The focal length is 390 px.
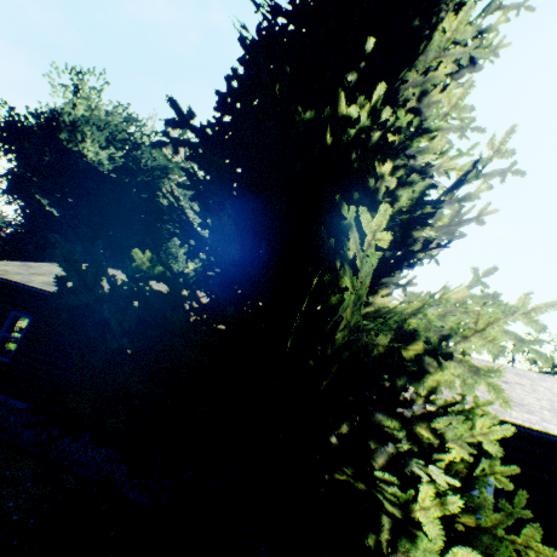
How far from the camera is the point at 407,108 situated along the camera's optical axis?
8853mm

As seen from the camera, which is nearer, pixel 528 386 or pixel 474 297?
pixel 474 297

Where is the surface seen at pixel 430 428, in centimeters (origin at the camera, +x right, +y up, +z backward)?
(186, -179, -485)

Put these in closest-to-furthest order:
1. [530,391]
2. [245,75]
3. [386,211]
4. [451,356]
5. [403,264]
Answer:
[386,211] < [451,356] < [403,264] < [245,75] < [530,391]

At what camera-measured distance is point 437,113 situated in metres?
6.69

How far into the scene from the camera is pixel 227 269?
7606 millimetres

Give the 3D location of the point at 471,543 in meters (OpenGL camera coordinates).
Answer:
(2.50, -3.36, -5.26)

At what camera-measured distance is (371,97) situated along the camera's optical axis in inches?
334

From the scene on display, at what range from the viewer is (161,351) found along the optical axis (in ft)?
17.3

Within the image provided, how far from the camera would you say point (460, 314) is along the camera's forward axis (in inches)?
267

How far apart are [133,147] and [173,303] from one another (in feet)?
96.4

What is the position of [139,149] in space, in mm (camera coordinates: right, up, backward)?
(-11667, 11002, -32409)

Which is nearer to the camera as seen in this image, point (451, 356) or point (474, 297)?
point (451, 356)

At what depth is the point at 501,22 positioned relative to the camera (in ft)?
29.3

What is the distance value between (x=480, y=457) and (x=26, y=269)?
16.4 meters

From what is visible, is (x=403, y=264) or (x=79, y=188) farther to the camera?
(x=79, y=188)

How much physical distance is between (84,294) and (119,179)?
29.2 metres

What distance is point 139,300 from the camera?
208 inches

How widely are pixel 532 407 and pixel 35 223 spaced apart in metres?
31.8

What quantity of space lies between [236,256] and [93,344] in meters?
3.13

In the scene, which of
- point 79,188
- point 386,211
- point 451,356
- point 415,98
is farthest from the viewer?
point 79,188

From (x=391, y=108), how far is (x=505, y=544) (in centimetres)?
789

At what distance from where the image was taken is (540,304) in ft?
20.7
